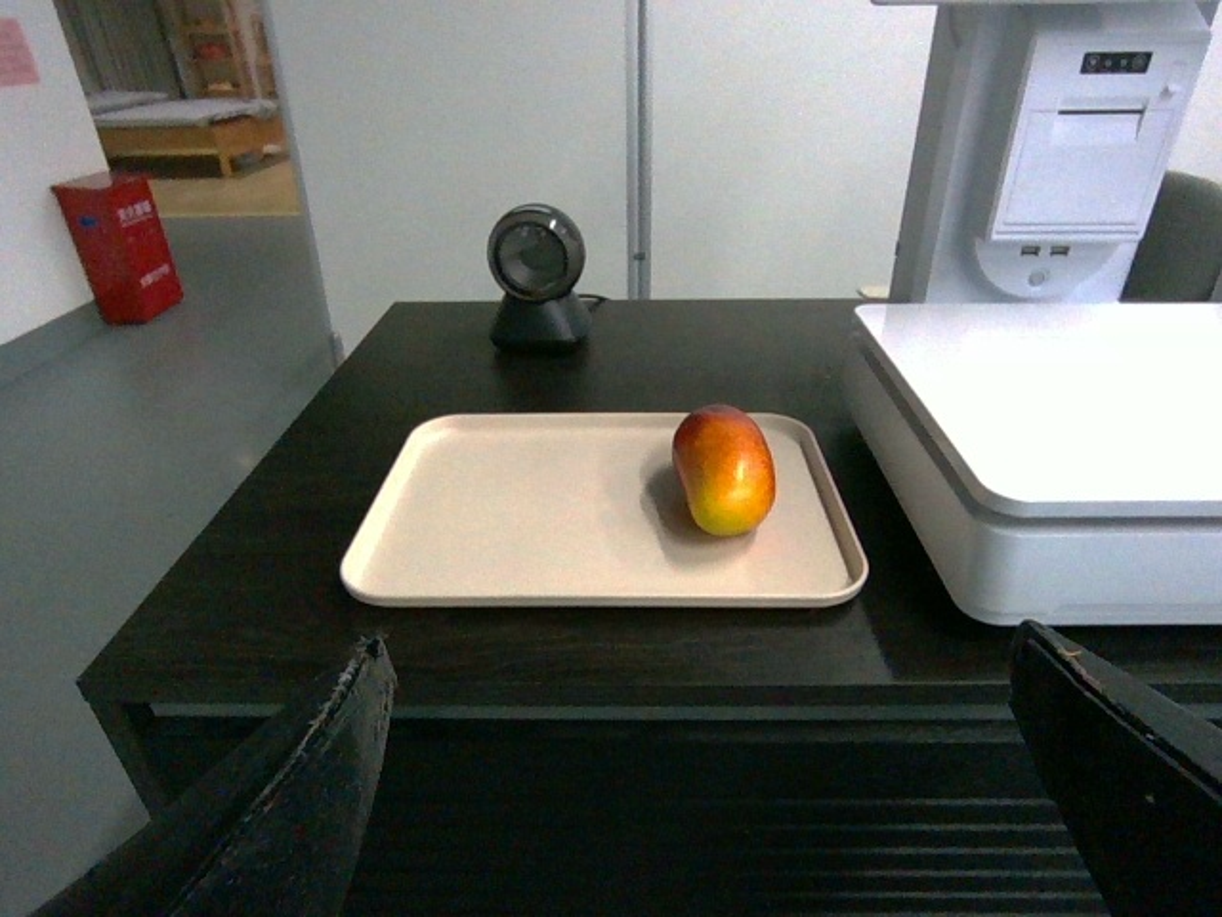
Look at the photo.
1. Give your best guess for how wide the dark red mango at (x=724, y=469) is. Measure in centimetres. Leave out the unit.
5.8
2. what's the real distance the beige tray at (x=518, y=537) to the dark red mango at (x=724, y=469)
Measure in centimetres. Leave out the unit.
13.5
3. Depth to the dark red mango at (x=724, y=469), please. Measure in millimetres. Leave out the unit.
456
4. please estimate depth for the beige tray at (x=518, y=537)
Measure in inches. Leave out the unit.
19.0
